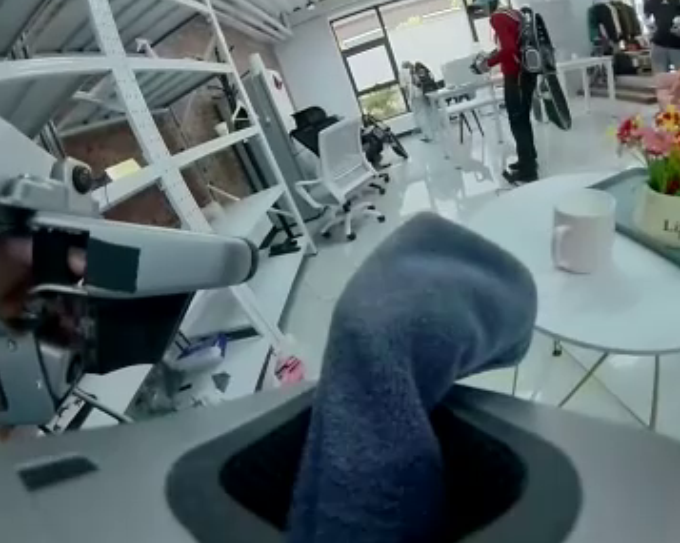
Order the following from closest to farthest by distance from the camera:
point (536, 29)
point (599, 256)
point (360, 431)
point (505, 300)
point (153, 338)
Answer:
point (360, 431), point (505, 300), point (153, 338), point (599, 256), point (536, 29)

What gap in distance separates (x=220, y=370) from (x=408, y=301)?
1.285m

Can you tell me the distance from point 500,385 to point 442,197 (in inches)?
67.01

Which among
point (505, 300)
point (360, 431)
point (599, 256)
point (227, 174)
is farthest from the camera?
point (227, 174)

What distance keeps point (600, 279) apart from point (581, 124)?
334.6cm

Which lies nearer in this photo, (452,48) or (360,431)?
(360,431)

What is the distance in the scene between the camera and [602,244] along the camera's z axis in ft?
0.889

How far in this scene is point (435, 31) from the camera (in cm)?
357.0

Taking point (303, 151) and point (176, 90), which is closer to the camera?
point (176, 90)

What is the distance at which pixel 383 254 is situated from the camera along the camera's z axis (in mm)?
100

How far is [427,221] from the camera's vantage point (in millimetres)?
102

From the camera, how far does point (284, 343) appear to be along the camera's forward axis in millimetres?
1288

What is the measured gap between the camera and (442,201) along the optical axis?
213.6cm

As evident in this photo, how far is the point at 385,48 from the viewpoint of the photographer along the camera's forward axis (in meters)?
3.845

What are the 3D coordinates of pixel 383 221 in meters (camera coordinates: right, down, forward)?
(0.339, -0.384, 2.191)

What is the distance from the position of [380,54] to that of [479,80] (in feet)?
8.920

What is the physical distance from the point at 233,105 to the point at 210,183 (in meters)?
0.624

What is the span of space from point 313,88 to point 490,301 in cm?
518.3

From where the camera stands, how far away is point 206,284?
132mm

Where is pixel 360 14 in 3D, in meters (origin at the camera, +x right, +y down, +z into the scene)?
(0.253, -4.181, 3.628)

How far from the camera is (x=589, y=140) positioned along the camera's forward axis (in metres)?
1.911

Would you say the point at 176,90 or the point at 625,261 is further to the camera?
the point at 176,90

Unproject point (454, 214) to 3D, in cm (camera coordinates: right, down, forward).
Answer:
(80.9, -39.9, 190.9)
